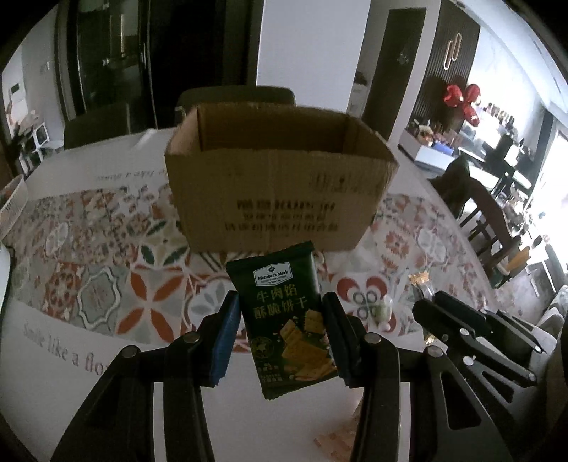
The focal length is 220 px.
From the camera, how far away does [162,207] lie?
0.326 meters

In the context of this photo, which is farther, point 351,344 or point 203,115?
point 203,115

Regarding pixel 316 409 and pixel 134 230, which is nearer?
pixel 316 409

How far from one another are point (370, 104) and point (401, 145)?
117.2 cm

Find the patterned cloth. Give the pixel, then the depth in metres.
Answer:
(107, 284), 0.227 metres

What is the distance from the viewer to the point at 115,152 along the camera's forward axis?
0.448 meters

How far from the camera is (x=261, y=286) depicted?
114mm

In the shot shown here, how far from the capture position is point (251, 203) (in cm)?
21.5

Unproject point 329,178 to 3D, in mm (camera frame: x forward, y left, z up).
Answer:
(197, -46, 59)

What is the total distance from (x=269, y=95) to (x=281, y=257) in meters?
0.625

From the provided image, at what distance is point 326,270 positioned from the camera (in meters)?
0.284

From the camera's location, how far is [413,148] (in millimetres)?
1886

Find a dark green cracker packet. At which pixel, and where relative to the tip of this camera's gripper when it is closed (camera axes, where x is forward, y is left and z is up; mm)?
(288, 320), offset (-20, -4, -7)

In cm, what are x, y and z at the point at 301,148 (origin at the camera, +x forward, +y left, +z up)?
(31.8, -3.1, 14.4)

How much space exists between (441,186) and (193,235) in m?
0.757

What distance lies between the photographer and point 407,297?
0.267m

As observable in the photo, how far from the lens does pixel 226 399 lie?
172mm

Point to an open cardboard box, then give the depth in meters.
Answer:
[277,192], 0.206 meters

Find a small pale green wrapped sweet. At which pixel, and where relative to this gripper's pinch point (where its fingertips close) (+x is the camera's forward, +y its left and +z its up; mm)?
[382,313], offset (109, -125, -54)

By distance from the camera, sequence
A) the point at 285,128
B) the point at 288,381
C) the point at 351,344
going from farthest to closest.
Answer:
the point at 285,128
the point at 288,381
the point at 351,344

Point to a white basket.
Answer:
[12,203]

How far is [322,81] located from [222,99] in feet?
2.860
